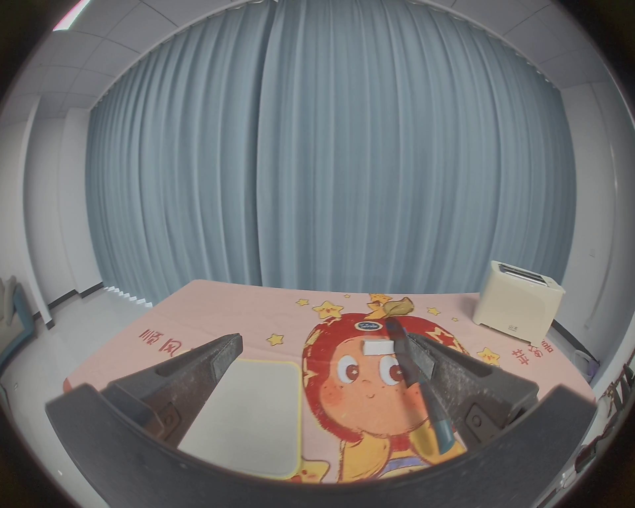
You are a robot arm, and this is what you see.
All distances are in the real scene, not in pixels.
The spot at (223, 200) lies at a distance from the spot at (187, 187) of about 14.6 in.
Seen from the camera, the spot at (193, 160) lies at a depth of 36.3 in.
The estimated depth of the spot at (223, 200) from the camera is 39.1 in.
Straight-line distance, the spot at (282, 140) to the spot at (339, 213): 21.5 in.
